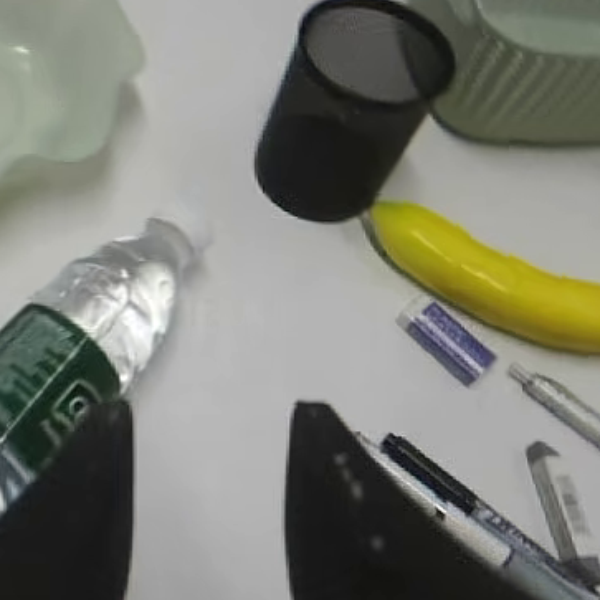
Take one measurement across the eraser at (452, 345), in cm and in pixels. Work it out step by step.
True size ≈ 4.9 cm
Endpoints: (408, 306), (482, 372)
Size in pixels = √((482 − 408)² + (372 − 306)²) = 99 px
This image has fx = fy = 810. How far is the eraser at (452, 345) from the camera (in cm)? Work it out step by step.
Distance = focal length × true size ÷ size in pixels = 810 × 4.9 ÷ 99 = 40.1 cm
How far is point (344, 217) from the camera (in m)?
0.468
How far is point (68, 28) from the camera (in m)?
0.467
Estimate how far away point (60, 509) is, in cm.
8.7
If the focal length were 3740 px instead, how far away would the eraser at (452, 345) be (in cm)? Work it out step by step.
Distance = focal length × true size ÷ size in pixels = 3740 × 4.9 ÷ 99 = 185.1 cm
